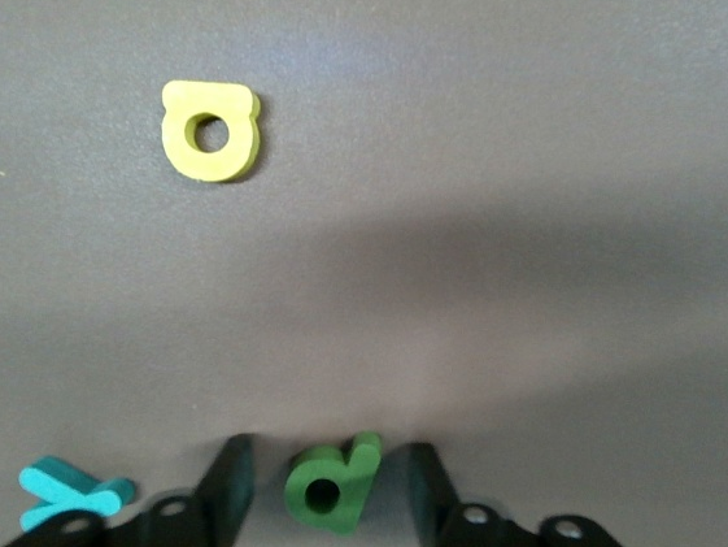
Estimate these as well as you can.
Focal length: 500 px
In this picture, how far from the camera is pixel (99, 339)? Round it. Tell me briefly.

6 inches.

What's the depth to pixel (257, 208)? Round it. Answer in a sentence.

Pixel (257, 208) sits about 6 inches away.

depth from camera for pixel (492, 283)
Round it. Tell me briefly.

Around 6 inches.

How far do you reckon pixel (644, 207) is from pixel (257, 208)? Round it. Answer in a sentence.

The distance is about 4 inches.

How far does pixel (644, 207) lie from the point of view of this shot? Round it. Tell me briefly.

Estimated at 5 inches.

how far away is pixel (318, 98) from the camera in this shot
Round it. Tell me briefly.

5 inches, roughly.

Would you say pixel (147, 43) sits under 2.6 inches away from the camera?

Nope.

